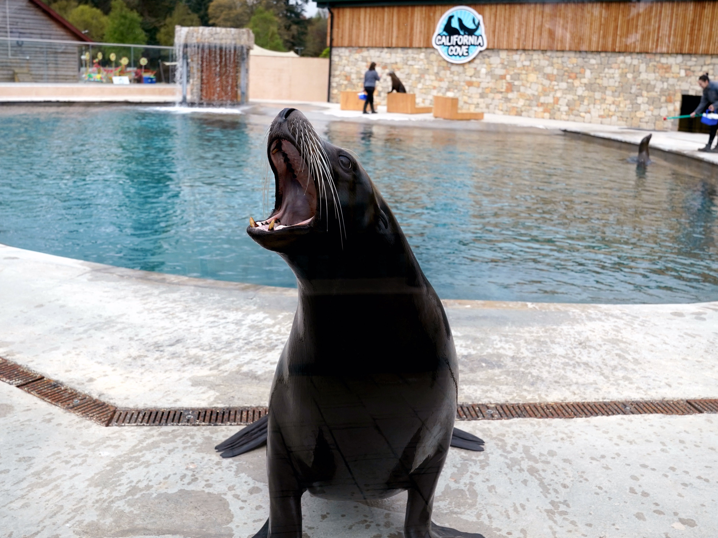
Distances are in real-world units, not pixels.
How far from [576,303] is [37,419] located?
3.62 m

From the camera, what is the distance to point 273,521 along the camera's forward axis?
1924 millimetres

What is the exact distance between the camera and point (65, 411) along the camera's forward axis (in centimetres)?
272

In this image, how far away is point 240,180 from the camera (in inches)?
364

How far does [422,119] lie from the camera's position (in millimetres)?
21050

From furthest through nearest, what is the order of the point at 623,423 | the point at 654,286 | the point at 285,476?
the point at 654,286 → the point at 623,423 → the point at 285,476

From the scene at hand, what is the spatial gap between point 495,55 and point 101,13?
20.4 m

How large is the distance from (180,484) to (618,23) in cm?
2348

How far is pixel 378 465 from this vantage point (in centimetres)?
191

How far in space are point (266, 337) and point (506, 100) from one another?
23.1m

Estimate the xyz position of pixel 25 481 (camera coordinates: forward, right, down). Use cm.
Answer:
(223, -103, 66)

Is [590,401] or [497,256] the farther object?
[497,256]

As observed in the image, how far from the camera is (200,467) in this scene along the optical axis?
237cm

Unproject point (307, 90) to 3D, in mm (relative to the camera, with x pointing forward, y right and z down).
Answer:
(22016, -1536, -5320)

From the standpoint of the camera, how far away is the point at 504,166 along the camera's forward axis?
41.5 feet

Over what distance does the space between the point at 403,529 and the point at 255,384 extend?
113 centimetres

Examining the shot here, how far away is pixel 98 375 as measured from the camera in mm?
3059

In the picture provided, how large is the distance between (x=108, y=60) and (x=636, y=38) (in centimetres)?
1665

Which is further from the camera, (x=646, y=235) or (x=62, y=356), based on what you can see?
(x=646, y=235)

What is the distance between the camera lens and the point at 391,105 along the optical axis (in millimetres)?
23349

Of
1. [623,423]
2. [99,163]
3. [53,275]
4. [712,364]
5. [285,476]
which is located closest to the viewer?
[285,476]

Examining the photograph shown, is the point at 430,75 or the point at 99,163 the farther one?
the point at 430,75

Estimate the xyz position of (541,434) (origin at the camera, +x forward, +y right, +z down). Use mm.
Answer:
(2716, 672, 612)
